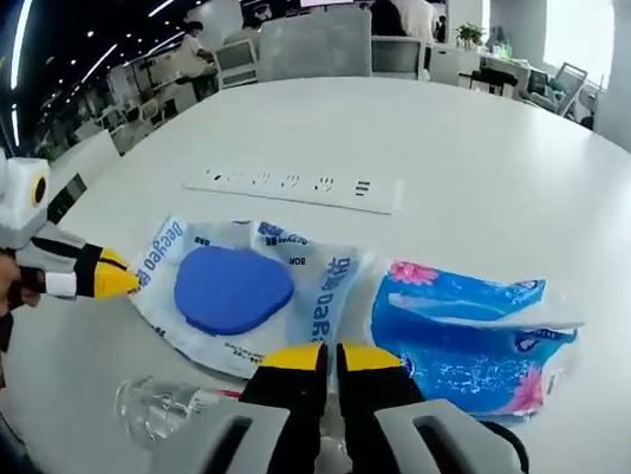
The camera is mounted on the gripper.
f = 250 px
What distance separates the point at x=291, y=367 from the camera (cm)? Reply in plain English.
The point at x=291, y=367 has a depth from the camera of 8.9 cm.
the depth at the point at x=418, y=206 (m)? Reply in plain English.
Along the camera's viewing axis, the point at x=418, y=206 is 0.243 m out.
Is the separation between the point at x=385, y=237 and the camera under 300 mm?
Yes
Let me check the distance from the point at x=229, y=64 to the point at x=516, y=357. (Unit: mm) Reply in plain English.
Measured point to point, the point at x=229, y=64 and the point at x=516, y=357 are 2954 mm apart.
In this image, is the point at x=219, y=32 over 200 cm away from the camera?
Yes
